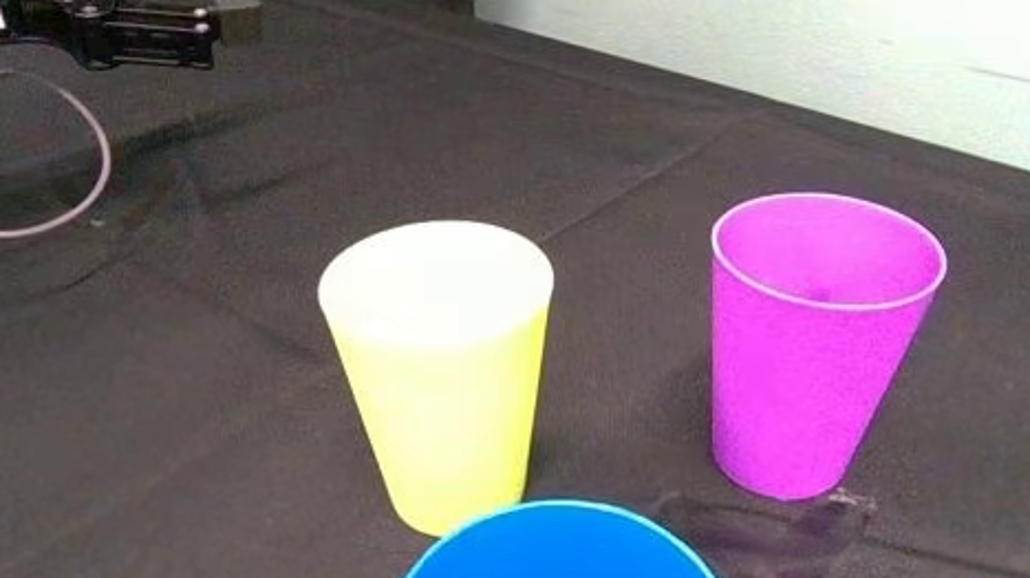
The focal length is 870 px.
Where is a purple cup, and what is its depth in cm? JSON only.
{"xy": [825, 276], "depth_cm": 27.8}
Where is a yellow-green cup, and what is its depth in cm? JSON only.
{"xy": [437, 303], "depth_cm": 26.5}
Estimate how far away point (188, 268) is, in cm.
40.7
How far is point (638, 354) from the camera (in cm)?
34.5
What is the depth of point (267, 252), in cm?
41.5
